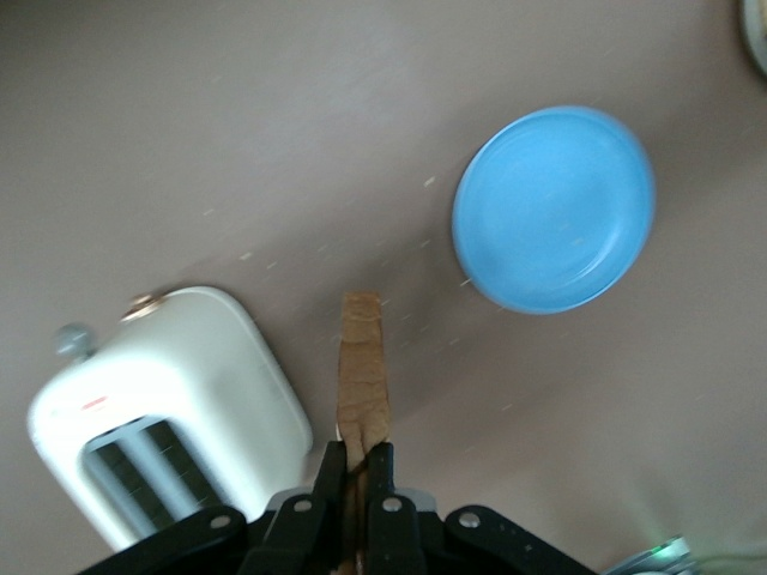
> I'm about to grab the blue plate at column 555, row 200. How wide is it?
Roughly 20.8 centimeters.
